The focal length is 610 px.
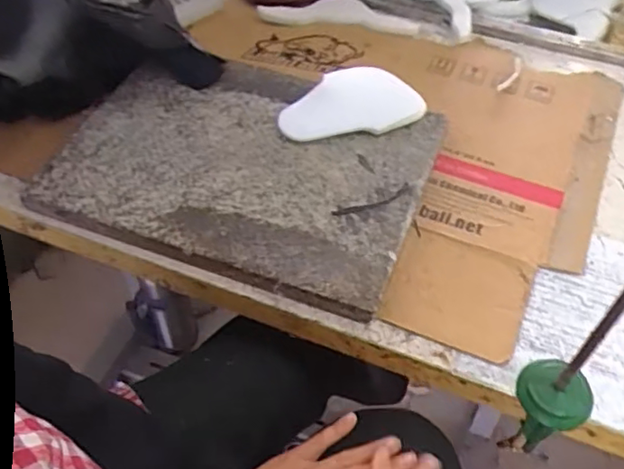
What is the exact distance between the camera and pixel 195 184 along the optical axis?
2.129ft

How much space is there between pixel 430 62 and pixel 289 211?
354mm

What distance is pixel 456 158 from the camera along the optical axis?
2.344 feet

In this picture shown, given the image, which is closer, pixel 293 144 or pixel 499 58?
pixel 293 144

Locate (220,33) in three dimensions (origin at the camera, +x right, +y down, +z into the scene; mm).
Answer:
(-133, -291, 881)

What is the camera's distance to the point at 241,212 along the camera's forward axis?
62.6 cm

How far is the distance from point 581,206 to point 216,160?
40.6 cm

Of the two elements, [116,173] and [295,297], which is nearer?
[295,297]

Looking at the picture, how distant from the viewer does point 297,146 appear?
2.251ft

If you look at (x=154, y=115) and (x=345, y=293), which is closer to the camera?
(x=345, y=293)

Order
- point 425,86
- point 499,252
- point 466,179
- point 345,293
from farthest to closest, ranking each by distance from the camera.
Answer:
point 425,86 > point 466,179 > point 499,252 > point 345,293

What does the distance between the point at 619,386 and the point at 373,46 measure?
53.8cm

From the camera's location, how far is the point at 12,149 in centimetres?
69.8

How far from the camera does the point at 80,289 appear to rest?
4.668ft

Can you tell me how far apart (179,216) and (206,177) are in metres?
0.061

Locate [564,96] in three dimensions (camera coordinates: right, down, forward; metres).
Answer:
(0.330, -0.181, 0.795)

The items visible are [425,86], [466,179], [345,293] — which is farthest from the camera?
[425,86]

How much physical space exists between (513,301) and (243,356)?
11.29 inches

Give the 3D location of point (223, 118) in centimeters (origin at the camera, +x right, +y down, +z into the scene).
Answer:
(-10.5, -13.7, 71.6)

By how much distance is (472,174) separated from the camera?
2.300ft

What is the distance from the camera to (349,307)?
1.840ft

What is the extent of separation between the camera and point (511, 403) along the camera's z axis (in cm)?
54.6

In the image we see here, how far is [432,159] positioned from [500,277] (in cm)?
16.1
